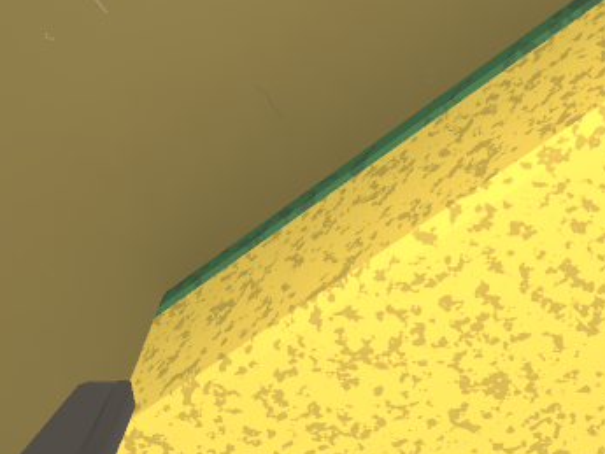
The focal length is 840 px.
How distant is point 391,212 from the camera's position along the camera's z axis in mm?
114

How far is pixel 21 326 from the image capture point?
0.165m

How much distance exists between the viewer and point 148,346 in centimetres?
14.3

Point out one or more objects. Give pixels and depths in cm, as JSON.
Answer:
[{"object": "sponge", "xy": [528, 318], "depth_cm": 10.9}]

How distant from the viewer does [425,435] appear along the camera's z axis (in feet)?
0.400

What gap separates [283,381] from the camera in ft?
0.388

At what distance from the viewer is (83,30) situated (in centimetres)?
13.2

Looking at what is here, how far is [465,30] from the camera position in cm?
12.6

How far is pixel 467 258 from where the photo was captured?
0.105 m
